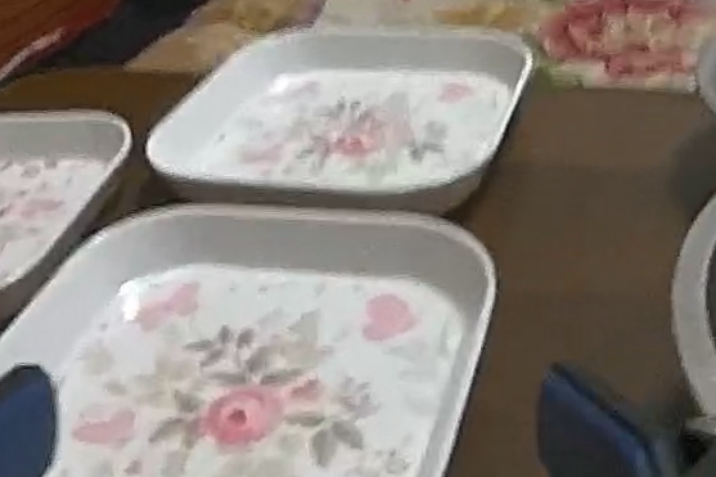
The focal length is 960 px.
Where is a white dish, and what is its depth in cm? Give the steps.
Pixel: (399, 121)
Edge pixels: (163, 120), (510, 120)
Size in pixels = 510 - 163 = 347 px
Real size ≈ 14.5 cm
Distance from the camera = focal length × real size / size in pixels = 960 × 14.5 / 347 = 40.1 cm
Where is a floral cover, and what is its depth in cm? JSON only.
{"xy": [606, 10], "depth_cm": 117.6}
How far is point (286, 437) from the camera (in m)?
0.247
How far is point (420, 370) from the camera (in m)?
0.263
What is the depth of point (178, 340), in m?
0.293
